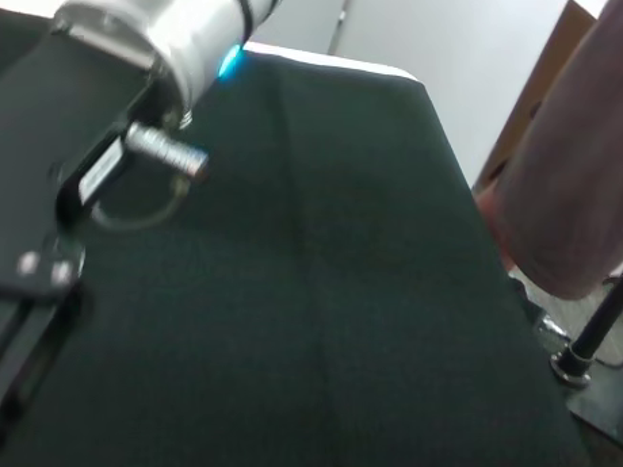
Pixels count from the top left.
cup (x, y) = Cup not found
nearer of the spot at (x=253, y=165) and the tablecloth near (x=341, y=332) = tablecloth near (x=341, y=332)
